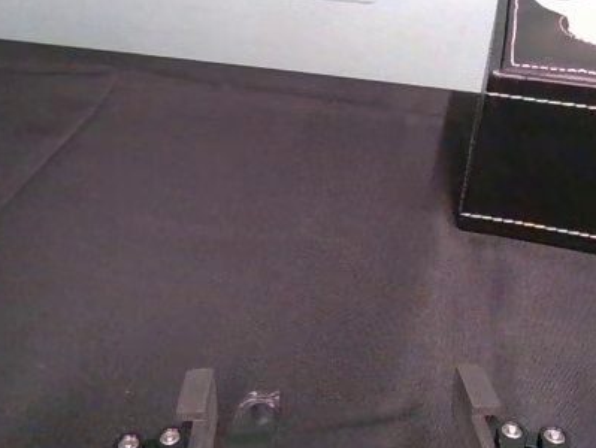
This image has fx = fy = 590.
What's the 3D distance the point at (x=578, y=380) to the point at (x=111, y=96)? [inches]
14.1 inches
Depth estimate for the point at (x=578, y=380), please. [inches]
10.0 inches
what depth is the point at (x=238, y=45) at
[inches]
30.1 inches
